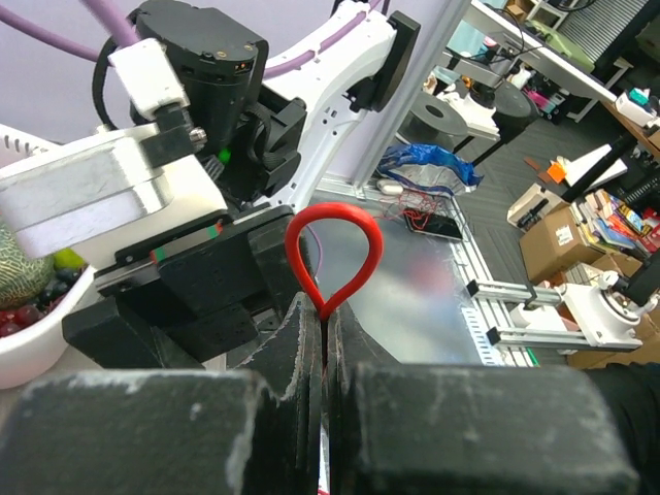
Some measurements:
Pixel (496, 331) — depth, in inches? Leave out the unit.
30.6
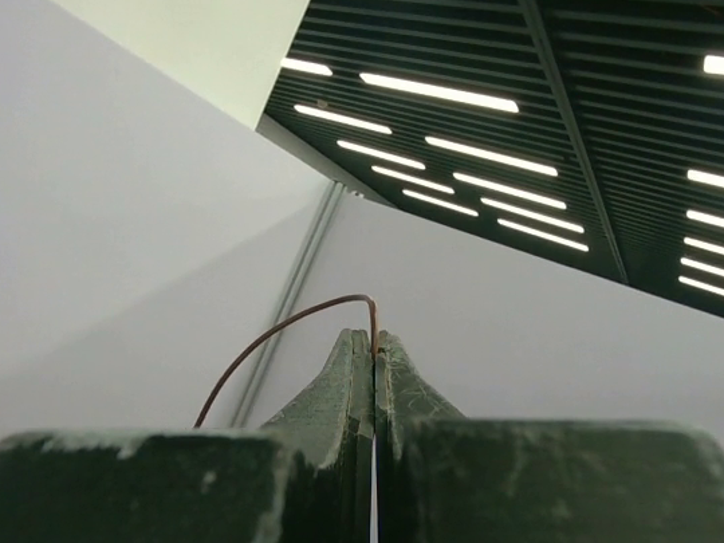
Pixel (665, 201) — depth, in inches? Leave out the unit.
139.2
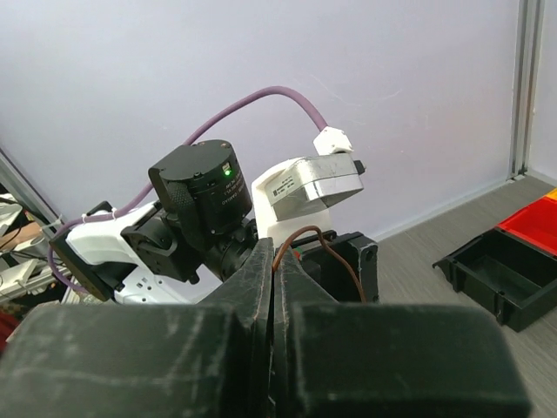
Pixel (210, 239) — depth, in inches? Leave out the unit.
10.4
